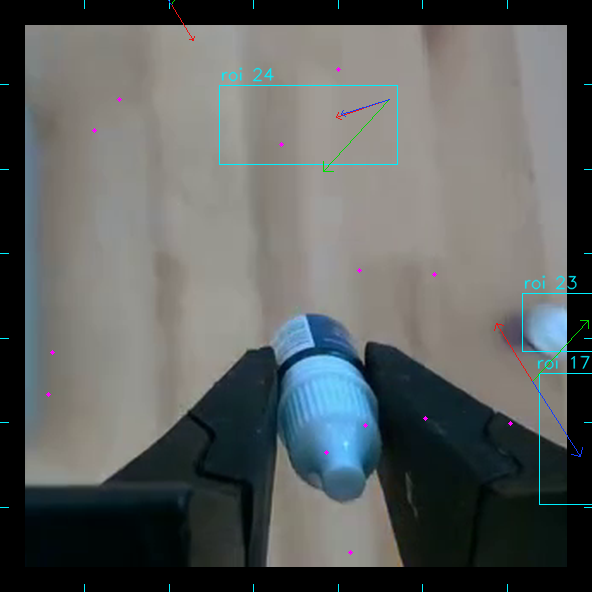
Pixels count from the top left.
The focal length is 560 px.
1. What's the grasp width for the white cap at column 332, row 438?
roughly 0.014 meters
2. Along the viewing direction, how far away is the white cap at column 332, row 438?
roughly 0.078 meters
